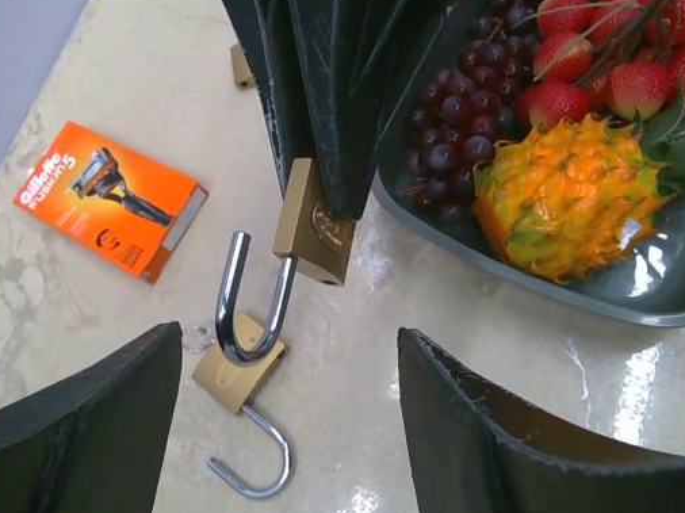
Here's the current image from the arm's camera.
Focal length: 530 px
### how far from the orange razor box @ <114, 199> are the gripper tips right now
Tell me briefly.
Approximately 38.6 centimeters.

### Does the TCP fall short of the padlock @ <313, 237> after 6 centimeters along its heading? Reply YES or NO.
NO

### Give the lateral move that would center the gripper on the padlock @ <313, 237>. Tell me briefly.
0.7 centimeters to the right.

